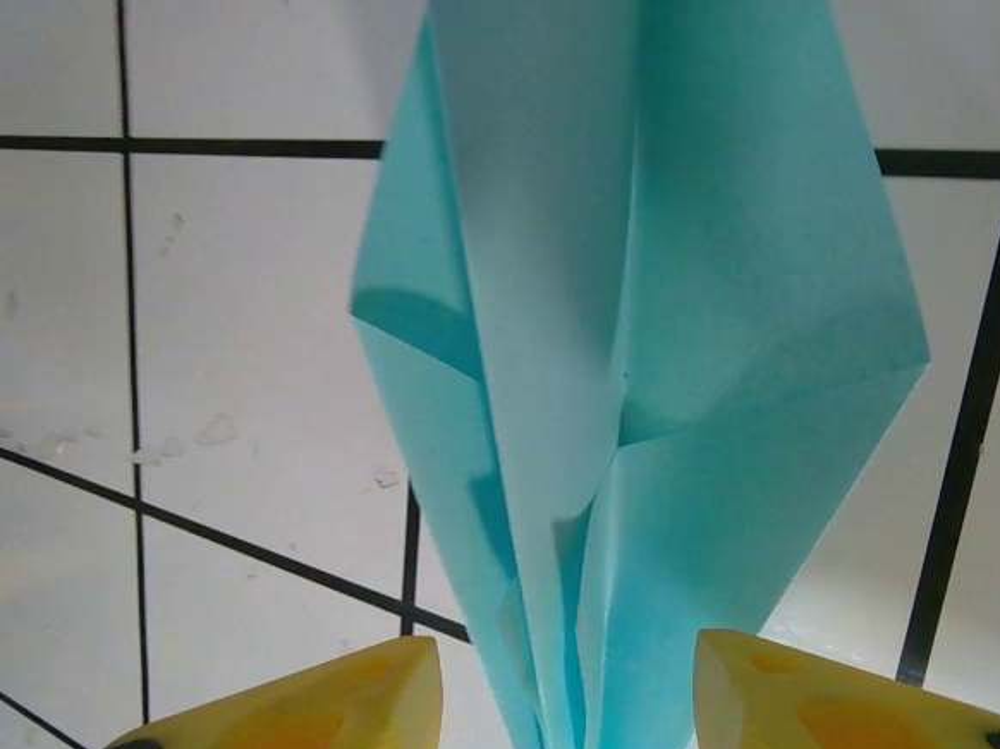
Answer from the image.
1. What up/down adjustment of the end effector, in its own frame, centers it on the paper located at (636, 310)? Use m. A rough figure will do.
0.04 m up
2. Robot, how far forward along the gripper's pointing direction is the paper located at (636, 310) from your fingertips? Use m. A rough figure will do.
approx. 0.05 m
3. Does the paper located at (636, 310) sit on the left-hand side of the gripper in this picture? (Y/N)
N
